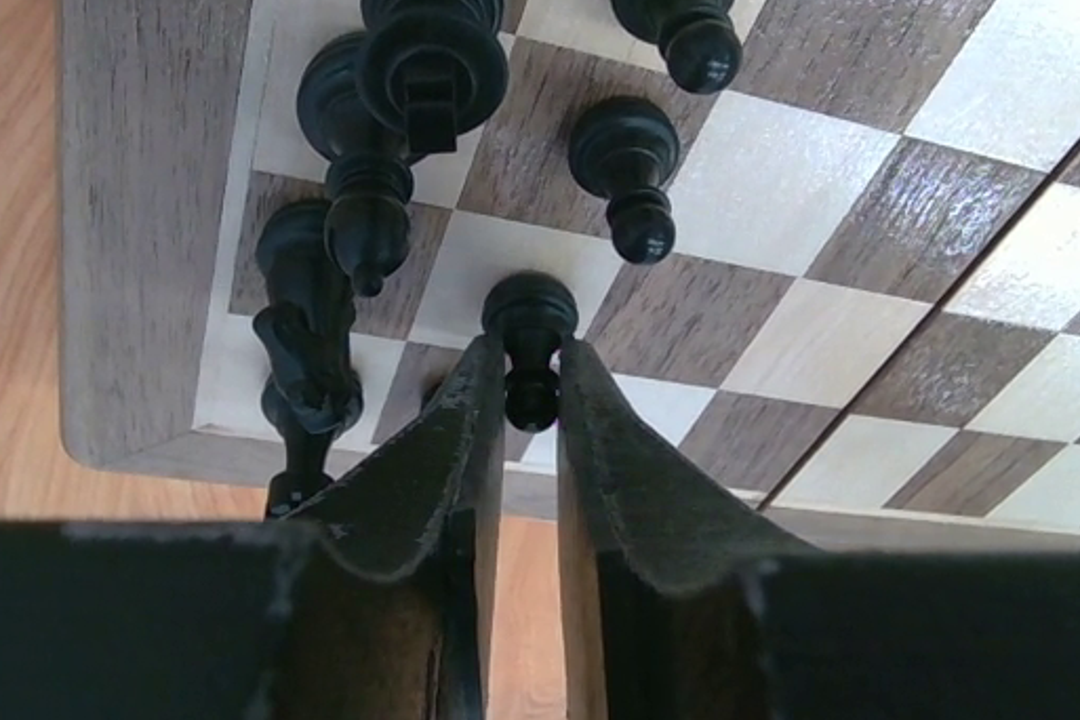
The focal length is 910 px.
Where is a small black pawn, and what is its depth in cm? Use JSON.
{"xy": [626, 140], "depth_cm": 12.4}
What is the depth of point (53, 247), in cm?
16.8
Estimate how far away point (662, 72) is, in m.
0.12
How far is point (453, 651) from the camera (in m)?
0.06
